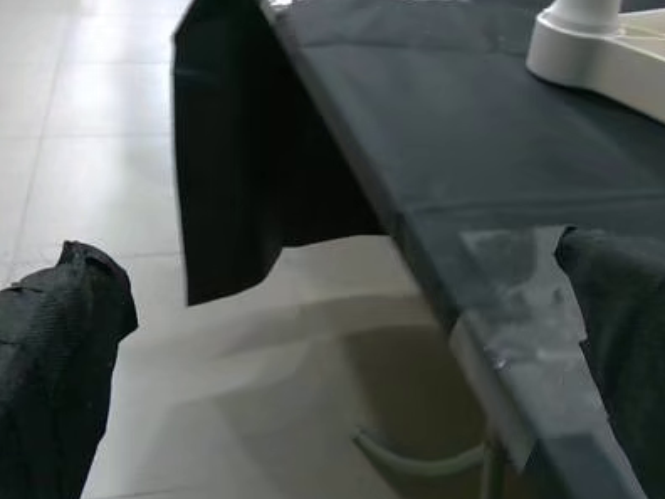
Input: how far away is point (591, 284) from the camera in this shot
[1] 9.8 cm
[2] 6.4 cm
Output: [1] 9.8 cm
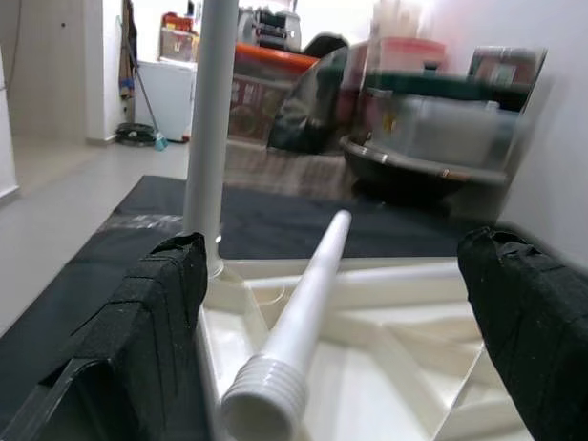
Input: how far away is point (259, 144) from the camera in this shot
[1] 117.6 cm
[2] 424.3 cm
[3] 223.4 cm
[4] 806.0 cm
Output: [1] 117.6 cm
